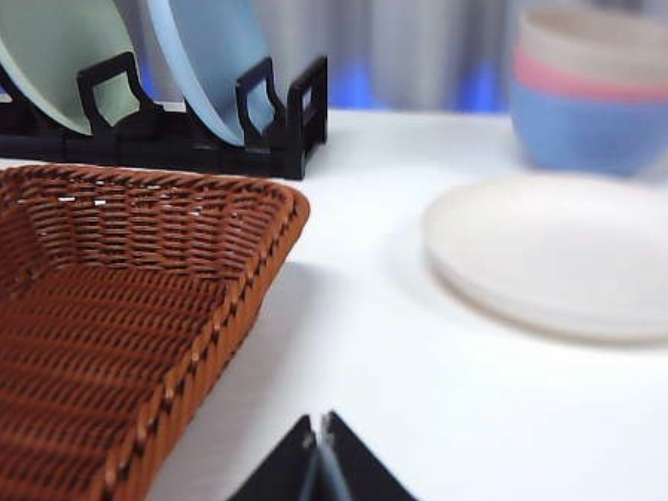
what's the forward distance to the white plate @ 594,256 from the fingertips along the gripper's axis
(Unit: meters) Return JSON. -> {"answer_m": 0.318}
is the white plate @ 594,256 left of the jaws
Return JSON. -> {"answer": false}
